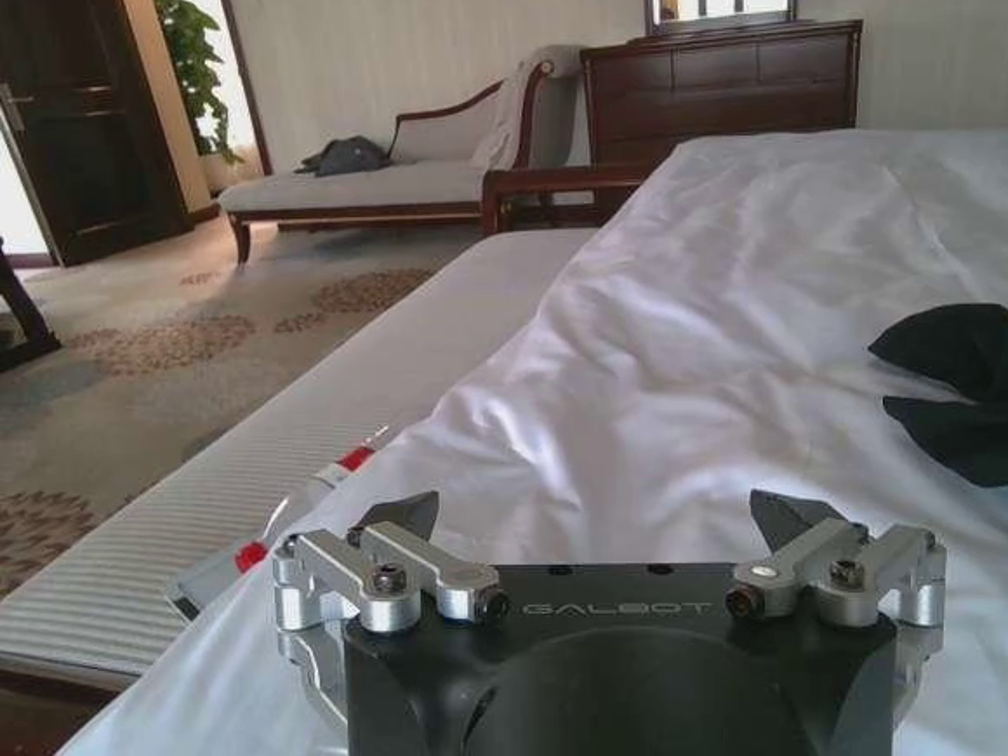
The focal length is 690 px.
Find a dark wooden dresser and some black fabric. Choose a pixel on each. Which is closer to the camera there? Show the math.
Dark wooden dresser: pixel (767, 79), depth ≈ 286.9 cm
Black fabric: pixel (350, 155), depth ≈ 366.1 cm
Comparison: 286.9 < 366.1
Closer to the camera: dark wooden dresser
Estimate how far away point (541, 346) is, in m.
0.56
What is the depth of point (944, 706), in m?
0.24
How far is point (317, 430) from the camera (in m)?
0.86
